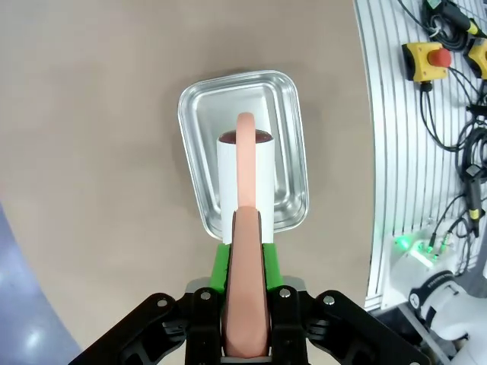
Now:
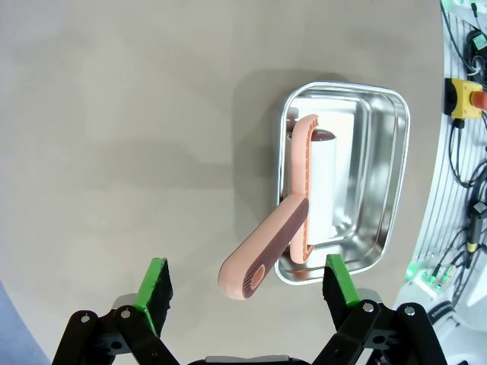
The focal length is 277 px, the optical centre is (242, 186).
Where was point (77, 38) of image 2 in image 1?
[57, 83]
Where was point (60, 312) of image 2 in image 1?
[72, 283]
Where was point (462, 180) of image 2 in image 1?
[446, 145]
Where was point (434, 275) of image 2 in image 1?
[431, 245]
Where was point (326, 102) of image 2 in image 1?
[234, 92]
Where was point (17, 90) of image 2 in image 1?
[26, 123]
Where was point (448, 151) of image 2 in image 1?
[421, 117]
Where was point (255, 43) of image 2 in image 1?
[170, 62]
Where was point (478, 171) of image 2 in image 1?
[465, 133]
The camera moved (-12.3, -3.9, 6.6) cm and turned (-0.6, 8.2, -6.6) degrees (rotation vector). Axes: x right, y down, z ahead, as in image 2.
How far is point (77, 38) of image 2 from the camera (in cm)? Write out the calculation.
In image 1: (57, 83)
Lens distortion: too large to triangulate
Estimated depth: about 18.9 cm
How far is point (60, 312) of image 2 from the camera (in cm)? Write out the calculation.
In image 1: (72, 283)
Lens distortion: too large to triangulate
Estimated depth: about 27.9 cm
